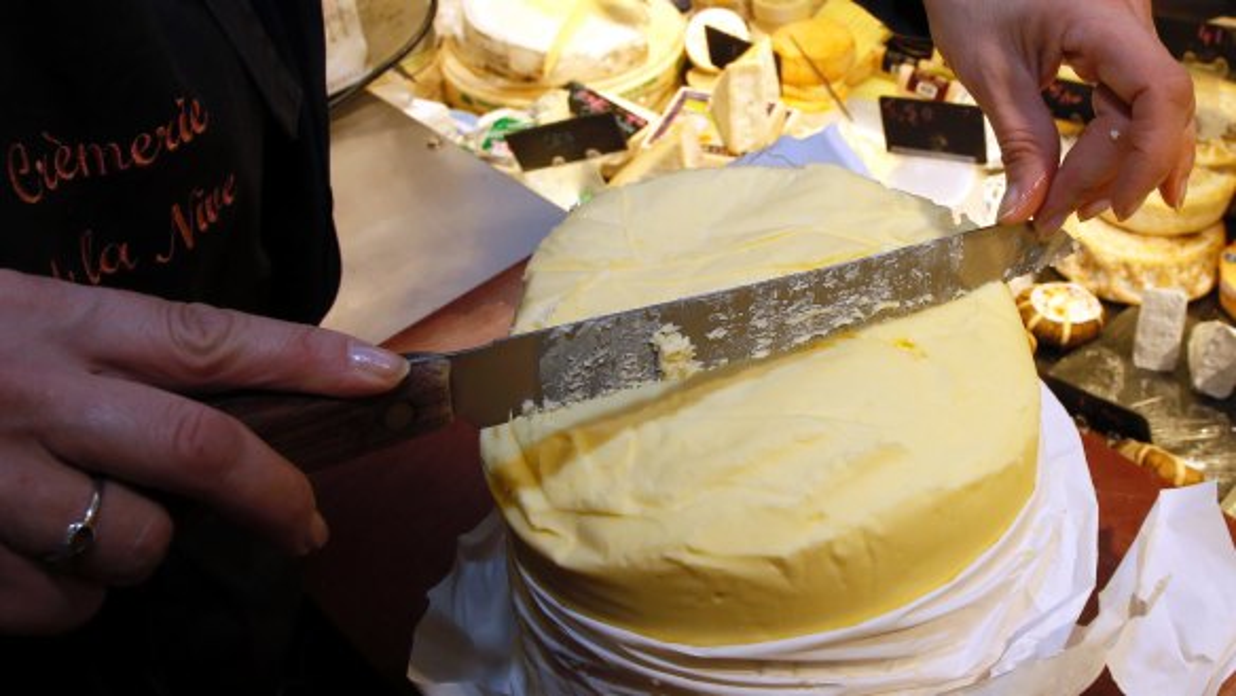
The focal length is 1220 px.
The camera is separated from the long knife by 20.3in.
Between the spot at pixel (x=720, y=477) and the spot at pixel (x=1116, y=352), the nearer to the camera turns out to be the spot at pixel (x=720, y=477).
From the viewpoint of this photo, the price tag near (x=566, y=140) is 41.5in away.
For the spot at pixel (x=741, y=309) versus the spot at pixel (x=1222, y=20), the deeper object is the spot at pixel (x=1222, y=20).
